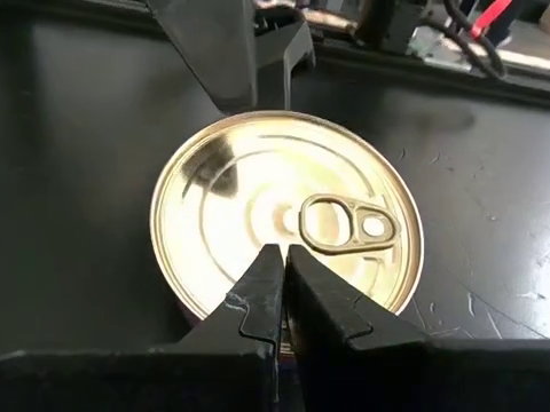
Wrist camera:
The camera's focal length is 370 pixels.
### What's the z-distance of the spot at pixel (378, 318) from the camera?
66 millimeters

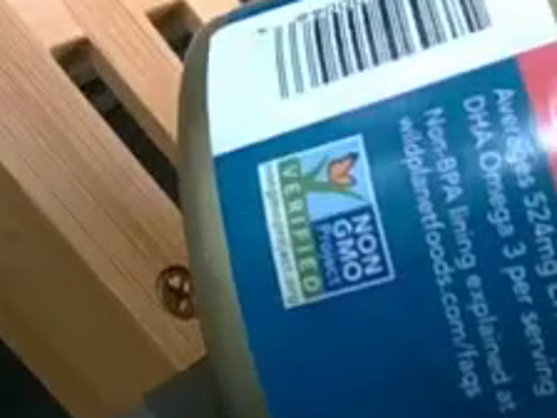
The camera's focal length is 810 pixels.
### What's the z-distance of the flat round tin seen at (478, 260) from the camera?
70 millimeters

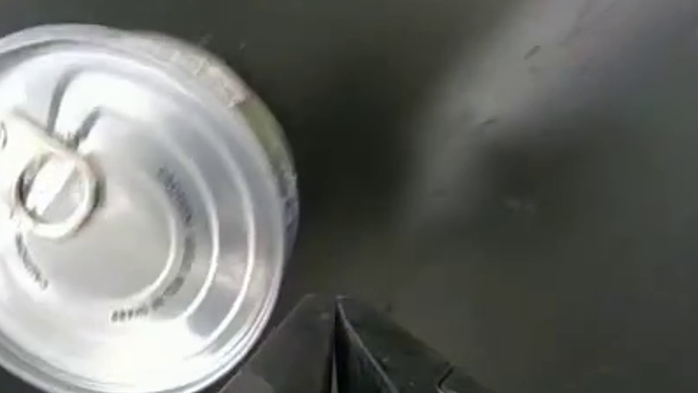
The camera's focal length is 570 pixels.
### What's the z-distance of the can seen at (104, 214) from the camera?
120 millimeters

